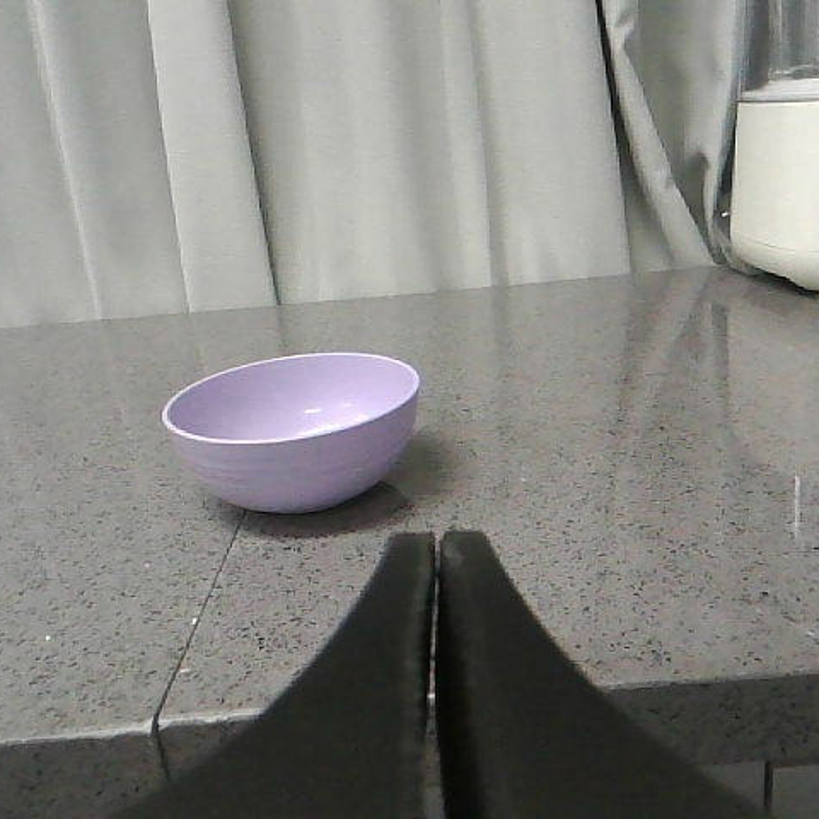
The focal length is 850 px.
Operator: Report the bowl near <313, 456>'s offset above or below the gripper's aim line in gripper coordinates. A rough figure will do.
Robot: 10cm down
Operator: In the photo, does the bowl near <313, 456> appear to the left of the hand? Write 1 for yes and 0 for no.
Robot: 1
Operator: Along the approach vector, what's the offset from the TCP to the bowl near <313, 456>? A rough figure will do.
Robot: approx. 25cm
